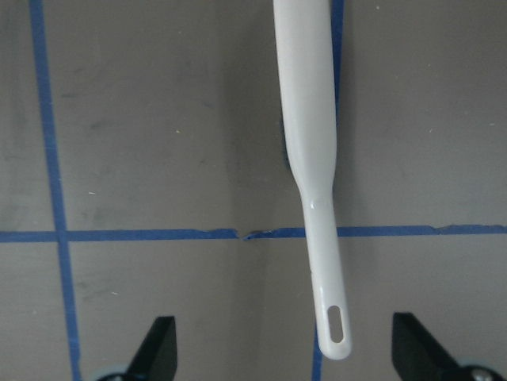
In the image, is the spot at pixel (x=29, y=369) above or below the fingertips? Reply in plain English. The spot at pixel (x=29, y=369) appears below the fingertips in the image.
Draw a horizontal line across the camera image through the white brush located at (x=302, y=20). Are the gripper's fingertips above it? No.
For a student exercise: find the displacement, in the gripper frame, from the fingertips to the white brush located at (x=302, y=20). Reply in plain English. From the current fingertip position, the white brush located at (x=302, y=20) is reached by moving 19 millimetres right, 164 millimetres up and 109 millimetres forward.
